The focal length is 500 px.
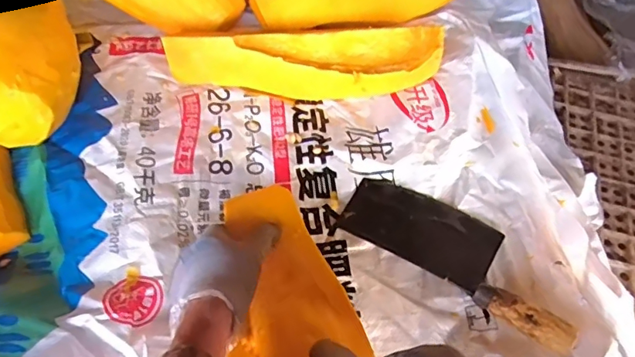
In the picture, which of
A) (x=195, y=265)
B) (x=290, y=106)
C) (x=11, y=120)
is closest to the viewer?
(x=195, y=265)

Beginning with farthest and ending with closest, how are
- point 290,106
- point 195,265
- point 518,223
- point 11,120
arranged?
point 290,106 → point 518,223 → point 11,120 → point 195,265

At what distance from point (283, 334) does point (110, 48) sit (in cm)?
46.9

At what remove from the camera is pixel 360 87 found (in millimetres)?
666

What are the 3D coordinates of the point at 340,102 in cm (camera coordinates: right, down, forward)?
(3.1, -10.2, 67.6)

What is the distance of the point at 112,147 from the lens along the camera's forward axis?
0.592m

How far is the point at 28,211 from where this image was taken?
55.2cm

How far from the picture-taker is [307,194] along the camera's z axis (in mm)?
592

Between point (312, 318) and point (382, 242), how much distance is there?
131mm

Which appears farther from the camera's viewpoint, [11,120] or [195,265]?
[11,120]

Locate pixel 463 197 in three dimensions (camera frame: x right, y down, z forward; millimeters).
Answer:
(172, 22, 588)

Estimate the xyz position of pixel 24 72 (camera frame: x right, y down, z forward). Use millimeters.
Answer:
(-293, -106, 502)

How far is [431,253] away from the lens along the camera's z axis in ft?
1.851

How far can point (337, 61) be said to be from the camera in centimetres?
67.9

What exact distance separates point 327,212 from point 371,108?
16.6 cm

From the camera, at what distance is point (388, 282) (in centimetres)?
54.6

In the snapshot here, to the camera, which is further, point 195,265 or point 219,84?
point 219,84

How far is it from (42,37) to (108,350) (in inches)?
13.08

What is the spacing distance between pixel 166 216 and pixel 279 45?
10.89 inches

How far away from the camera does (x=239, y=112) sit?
0.644 m

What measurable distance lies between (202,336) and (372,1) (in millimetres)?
550

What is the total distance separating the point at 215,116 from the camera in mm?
637

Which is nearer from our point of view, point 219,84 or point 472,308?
point 472,308
